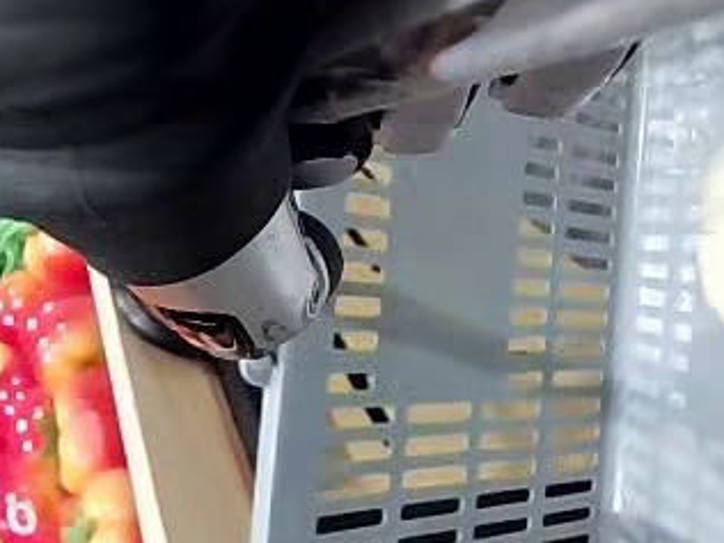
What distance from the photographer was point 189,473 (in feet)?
1.388

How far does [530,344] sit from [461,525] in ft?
0.278

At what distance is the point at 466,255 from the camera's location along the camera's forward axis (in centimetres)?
30.4

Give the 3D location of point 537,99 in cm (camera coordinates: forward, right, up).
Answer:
(11.6, 2.9, 2.9)

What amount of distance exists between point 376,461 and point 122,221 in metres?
0.225

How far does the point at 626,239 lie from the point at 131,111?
0.321m

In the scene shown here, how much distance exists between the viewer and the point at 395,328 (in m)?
0.283

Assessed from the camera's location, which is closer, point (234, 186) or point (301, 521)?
point (234, 186)

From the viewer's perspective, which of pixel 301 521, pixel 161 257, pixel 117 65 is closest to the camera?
pixel 117 65

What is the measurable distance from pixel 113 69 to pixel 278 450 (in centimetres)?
21.5

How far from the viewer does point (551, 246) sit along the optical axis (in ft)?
1.090

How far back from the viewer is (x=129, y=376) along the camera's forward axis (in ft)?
1.488

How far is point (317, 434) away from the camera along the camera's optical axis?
26.4cm

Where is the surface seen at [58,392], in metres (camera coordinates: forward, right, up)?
(0.462, -0.209, -0.083)

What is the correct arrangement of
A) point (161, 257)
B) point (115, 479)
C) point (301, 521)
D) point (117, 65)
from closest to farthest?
point (117, 65) < point (161, 257) < point (301, 521) < point (115, 479)

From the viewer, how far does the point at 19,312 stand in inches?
21.85

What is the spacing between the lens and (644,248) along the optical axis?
338 mm

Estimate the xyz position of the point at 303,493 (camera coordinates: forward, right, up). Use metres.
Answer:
(0.258, -0.022, -0.081)

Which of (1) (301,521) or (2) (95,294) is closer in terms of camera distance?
(1) (301,521)

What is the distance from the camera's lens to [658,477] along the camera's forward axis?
326mm

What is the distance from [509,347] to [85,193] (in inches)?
10.76

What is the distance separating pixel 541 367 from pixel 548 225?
2.58 inches

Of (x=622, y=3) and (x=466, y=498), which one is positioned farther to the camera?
(x=466, y=498)
